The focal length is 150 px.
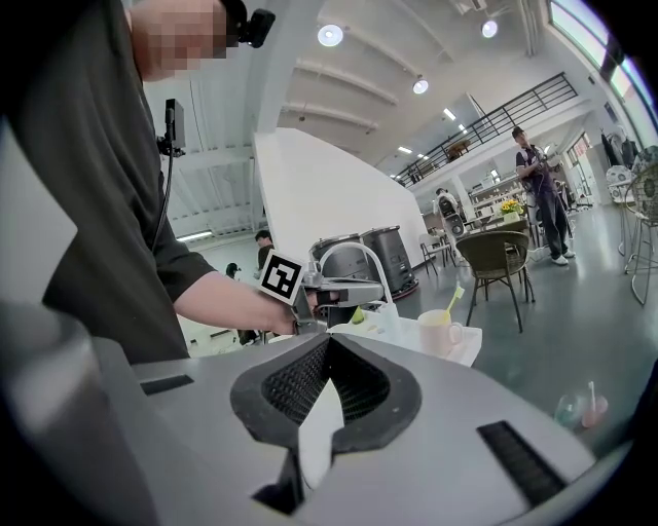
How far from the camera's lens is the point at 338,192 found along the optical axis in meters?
2.641

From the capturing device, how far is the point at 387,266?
6.641ft

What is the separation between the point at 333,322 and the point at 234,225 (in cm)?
430.6

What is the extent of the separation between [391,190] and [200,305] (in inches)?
154.60

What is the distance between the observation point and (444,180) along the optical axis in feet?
13.474

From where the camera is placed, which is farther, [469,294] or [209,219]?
[209,219]

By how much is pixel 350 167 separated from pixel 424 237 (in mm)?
2050

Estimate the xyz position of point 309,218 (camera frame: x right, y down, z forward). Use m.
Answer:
(-0.319, -0.618, 2.303)

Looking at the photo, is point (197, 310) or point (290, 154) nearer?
point (197, 310)

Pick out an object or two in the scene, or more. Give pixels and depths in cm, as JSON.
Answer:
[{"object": "cup", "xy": [444, 332], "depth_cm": 29.6}]

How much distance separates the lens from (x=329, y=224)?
7.955 feet

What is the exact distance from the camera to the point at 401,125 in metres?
4.486

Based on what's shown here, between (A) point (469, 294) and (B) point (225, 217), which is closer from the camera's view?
(A) point (469, 294)

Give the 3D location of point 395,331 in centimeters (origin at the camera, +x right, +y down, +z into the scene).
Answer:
(21.2, 24.0, 46.5)

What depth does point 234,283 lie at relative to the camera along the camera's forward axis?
0.240 meters

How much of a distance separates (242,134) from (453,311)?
3063 mm

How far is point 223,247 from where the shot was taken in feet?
12.033

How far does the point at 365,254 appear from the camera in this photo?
6.225 feet
